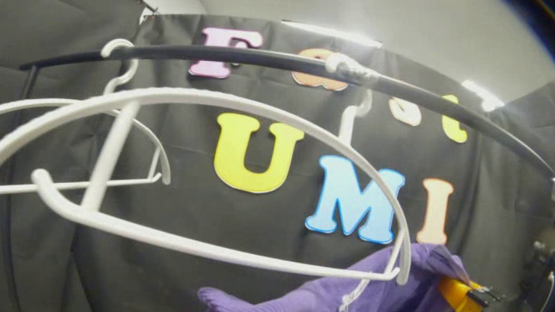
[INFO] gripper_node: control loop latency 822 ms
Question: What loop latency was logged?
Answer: 822 ms

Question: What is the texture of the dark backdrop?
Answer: Wrinkled and creased

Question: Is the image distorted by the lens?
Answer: Yes, it has a curved, fisheye look

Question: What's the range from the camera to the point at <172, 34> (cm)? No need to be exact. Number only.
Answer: 105

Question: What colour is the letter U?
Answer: Yellow

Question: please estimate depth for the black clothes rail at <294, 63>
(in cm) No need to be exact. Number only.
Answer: 21

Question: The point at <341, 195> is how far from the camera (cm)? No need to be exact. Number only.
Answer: 91

